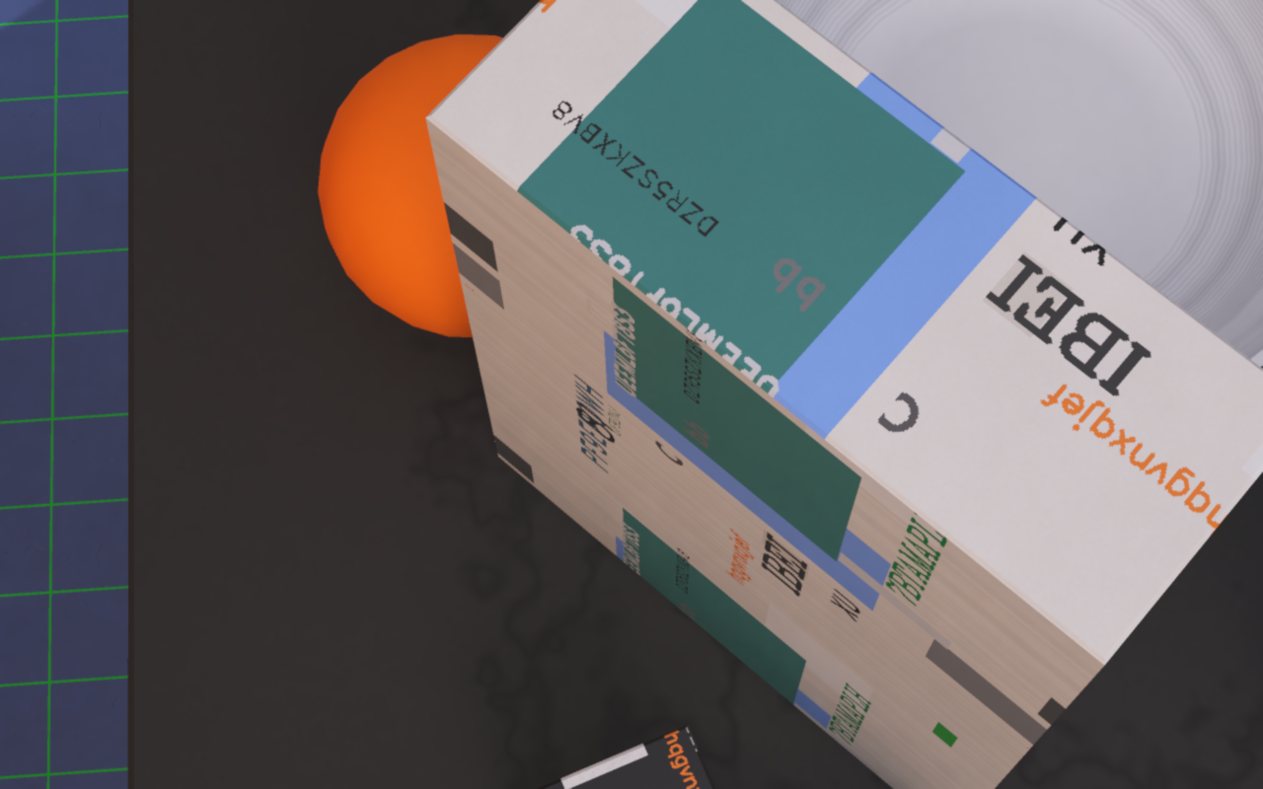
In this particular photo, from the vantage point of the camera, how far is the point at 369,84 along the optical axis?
1.868 ft

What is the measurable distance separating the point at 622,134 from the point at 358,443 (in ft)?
0.712

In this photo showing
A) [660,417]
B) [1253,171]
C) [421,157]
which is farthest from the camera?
[1253,171]

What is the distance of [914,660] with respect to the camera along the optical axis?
1.508 feet

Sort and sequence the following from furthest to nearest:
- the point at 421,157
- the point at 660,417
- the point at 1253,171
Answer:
the point at 1253,171, the point at 421,157, the point at 660,417

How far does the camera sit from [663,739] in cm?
53.6

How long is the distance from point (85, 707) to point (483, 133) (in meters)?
1.154

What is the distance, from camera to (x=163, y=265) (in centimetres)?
61.8

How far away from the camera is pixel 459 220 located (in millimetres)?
445

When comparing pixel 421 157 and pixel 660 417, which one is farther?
pixel 421 157

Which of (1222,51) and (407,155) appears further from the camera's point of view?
(1222,51)

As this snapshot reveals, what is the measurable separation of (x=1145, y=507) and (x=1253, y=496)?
0.741 feet

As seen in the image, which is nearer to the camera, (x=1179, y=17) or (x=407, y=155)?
(x=407, y=155)

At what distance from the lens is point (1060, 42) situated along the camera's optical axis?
63.3 cm

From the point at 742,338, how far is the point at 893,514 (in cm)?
3.9

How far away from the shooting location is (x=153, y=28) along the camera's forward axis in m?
0.641

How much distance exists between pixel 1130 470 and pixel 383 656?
0.252m

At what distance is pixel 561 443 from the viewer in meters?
0.534

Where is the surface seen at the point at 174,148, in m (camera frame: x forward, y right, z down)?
(0.629, -0.124, -0.067)

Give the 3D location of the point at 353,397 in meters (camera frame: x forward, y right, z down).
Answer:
(0.606, -0.072, 0.001)

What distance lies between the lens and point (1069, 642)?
1.244ft

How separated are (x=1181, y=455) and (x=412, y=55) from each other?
252mm

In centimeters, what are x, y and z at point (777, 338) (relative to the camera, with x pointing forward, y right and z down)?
(39.3, 2.5, -0.9)
